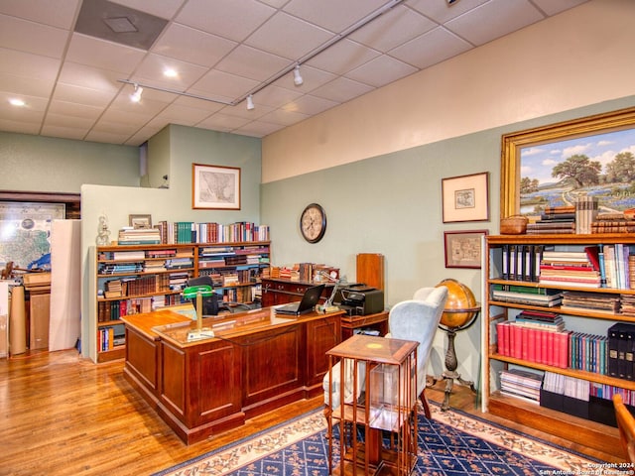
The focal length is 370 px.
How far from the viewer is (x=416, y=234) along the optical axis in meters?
4.18

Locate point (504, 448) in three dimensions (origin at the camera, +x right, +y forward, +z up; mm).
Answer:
(1361, 2715, -1534)

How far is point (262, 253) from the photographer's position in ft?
21.0

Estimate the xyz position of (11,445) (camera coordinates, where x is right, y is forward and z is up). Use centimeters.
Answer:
(-239, 292, -162)

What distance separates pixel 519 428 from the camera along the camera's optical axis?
9.78 feet

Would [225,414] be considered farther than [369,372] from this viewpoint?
Yes

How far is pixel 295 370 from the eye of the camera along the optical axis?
140 inches

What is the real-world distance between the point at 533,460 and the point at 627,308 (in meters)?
1.23

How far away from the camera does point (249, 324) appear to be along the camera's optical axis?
3332 mm

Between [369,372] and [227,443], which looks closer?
[369,372]

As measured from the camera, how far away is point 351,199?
493 centimetres

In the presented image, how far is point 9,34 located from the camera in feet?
10.5

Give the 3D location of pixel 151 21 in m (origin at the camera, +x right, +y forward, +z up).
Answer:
(-1.36, 3.04, 1.77)

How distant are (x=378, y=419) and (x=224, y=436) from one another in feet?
4.66

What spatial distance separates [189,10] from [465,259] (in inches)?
129

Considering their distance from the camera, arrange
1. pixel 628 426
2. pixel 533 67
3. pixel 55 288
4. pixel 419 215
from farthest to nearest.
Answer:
pixel 55 288 > pixel 419 215 > pixel 533 67 > pixel 628 426

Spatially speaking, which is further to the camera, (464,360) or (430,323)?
(464,360)

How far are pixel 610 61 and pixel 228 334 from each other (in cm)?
361

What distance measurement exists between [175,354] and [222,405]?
56 cm

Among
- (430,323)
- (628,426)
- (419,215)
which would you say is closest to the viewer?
(628,426)

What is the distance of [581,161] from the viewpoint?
296 cm

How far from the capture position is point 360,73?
13.5ft

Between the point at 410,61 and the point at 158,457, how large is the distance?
4.18 m
